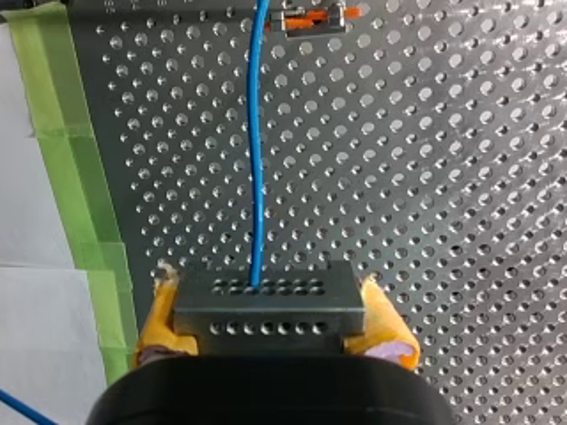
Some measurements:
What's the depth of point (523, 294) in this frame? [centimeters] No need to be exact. ~42 centimeters
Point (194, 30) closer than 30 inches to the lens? yep
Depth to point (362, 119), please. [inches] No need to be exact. ~15 inches
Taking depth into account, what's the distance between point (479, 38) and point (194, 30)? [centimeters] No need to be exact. ~20 centimeters
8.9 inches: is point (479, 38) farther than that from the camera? yep
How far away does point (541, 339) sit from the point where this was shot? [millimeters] ~436 millimeters
